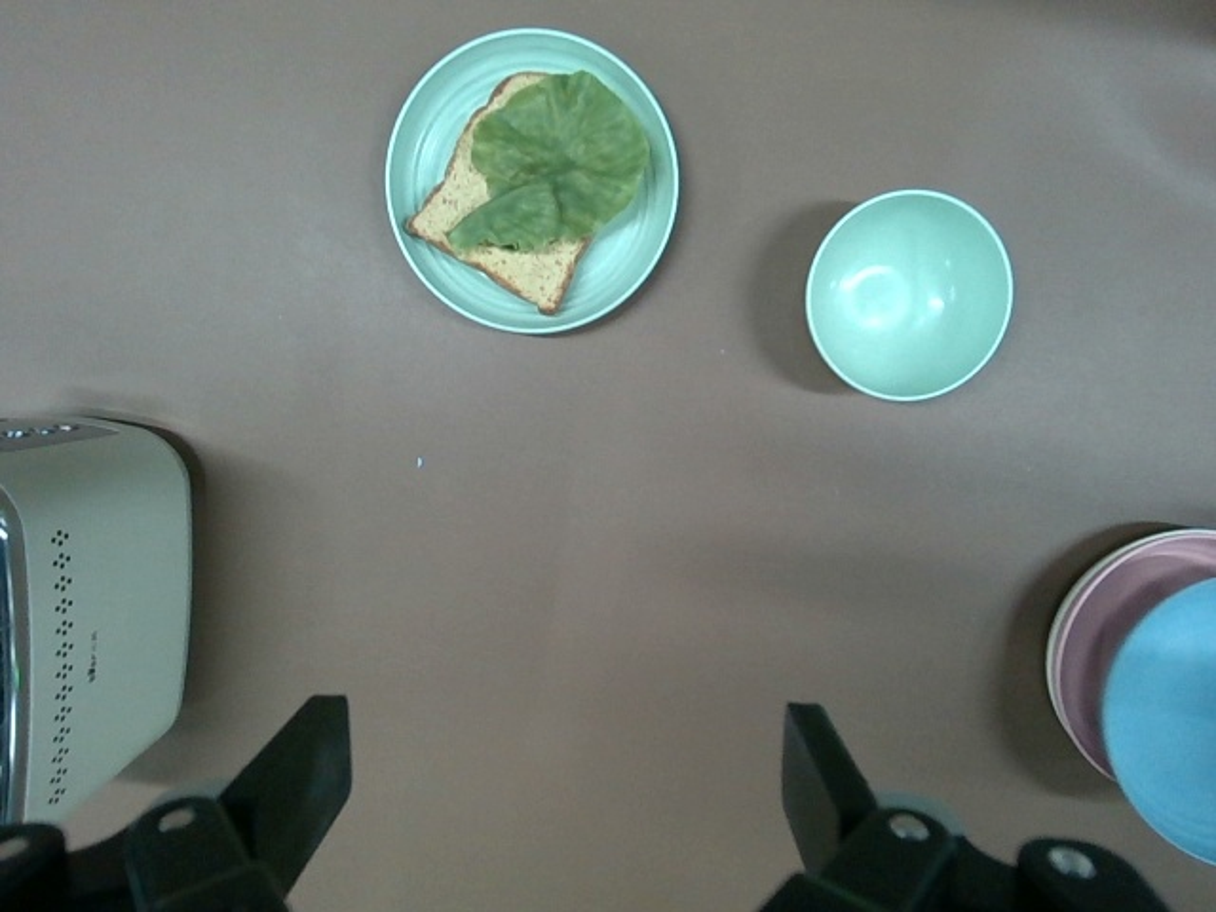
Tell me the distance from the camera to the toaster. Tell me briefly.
I'd say 17 inches.

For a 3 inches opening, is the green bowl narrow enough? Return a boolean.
false

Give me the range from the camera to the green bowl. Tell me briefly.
It's 20 inches away.

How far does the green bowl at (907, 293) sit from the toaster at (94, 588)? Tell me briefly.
They're about 22 inches apart.

